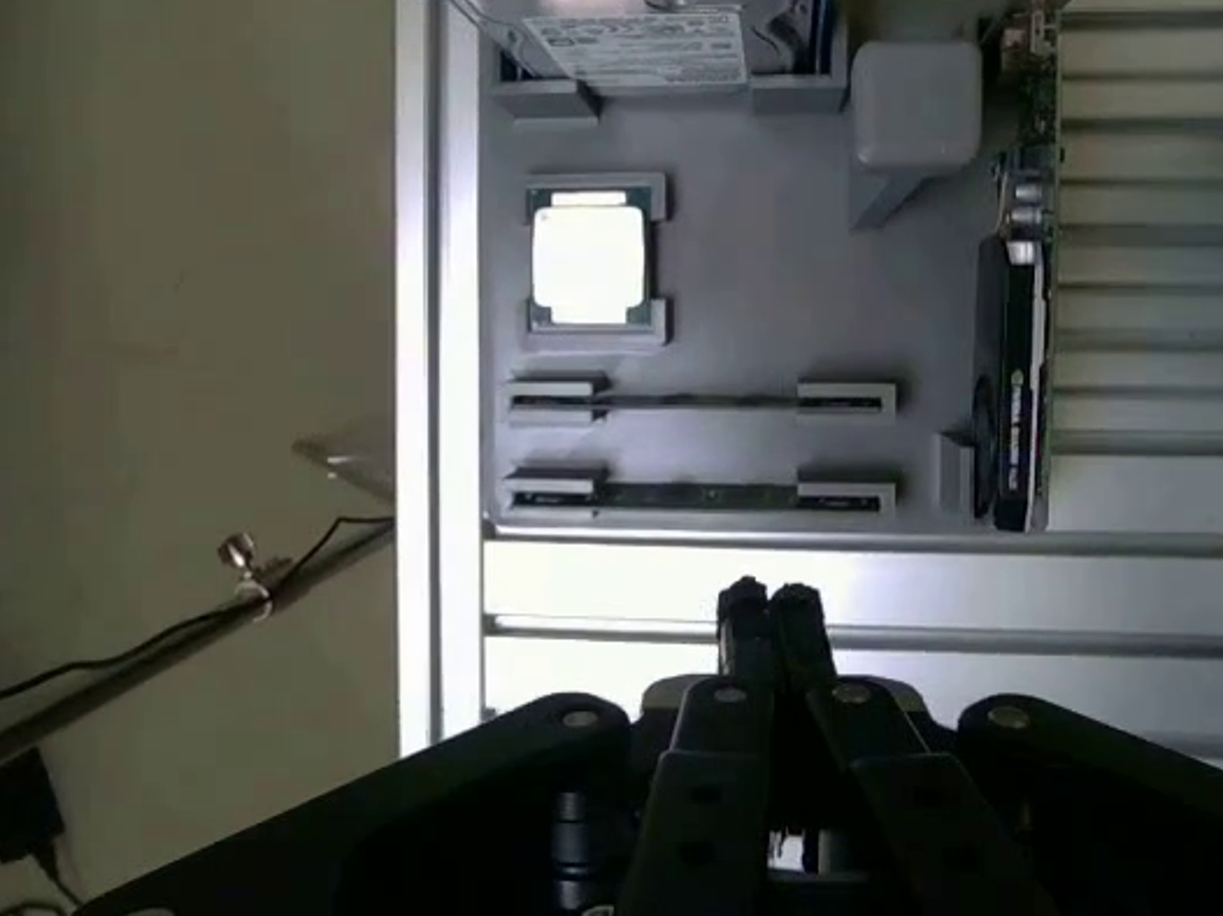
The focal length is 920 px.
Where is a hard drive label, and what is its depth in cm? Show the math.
Pixel: (635, 49)
Opposite edges: (550, 55), (743, 49)
Size in pixels = √((743 − 550)² + (55 − 49)²) = 193 px
Real size ≈ 6.2 cm
Distance from the camera = focal length × real size ÷ size in pixels = 920 × 6.2 ÷ 193 = 29.6 cm
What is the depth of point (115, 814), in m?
1.332
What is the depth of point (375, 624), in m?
1.273
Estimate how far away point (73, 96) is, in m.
1.306
